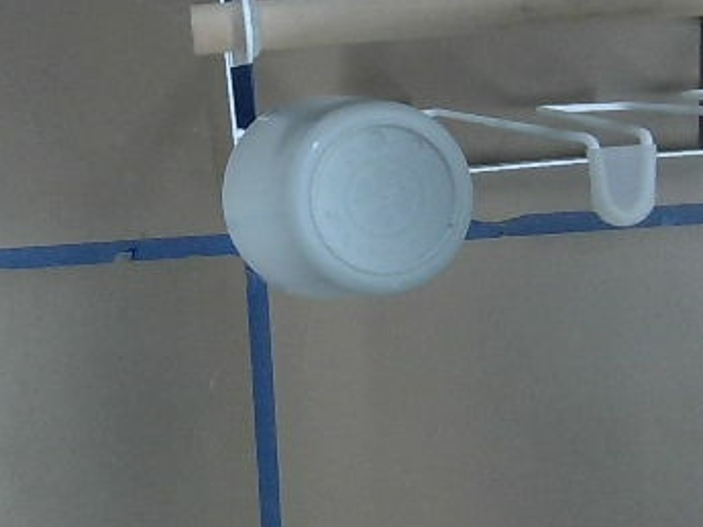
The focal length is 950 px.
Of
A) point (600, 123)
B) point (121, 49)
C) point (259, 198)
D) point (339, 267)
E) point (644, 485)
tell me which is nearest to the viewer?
point (339, 267)

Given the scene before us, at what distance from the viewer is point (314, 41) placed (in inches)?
9.97

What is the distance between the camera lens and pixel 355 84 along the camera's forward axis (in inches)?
16.86

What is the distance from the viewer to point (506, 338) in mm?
464

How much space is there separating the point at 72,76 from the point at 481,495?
0.923 feet

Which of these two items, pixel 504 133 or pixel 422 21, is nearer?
pixel 422 21

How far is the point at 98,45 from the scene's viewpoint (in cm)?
40.8

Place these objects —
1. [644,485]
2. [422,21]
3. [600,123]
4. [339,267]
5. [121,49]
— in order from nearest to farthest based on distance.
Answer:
[422,21], [339,267], [121,49], [600,123], [644,485]

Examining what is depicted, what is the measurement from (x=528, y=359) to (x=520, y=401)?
0.072 ft

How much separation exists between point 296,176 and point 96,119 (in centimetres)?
17.5

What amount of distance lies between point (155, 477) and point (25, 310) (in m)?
0.10

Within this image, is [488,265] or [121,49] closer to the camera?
[121,49]

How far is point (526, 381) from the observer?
470 millimetres

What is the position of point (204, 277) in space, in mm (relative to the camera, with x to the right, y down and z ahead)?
(-68, 7, 436)

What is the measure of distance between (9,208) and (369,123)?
21.6cm

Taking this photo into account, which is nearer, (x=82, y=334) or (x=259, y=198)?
(x=259, y=198)

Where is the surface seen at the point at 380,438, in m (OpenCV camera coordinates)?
(0.013, 0.085, 0.465)

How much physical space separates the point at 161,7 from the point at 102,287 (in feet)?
0.43

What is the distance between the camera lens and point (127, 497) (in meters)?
0.45

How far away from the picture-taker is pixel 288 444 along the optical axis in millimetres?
459

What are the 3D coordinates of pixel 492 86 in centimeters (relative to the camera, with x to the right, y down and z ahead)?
(6.4, -8.1, 43.7)

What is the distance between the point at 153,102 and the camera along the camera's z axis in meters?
0.42

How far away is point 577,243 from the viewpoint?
0.46 meters
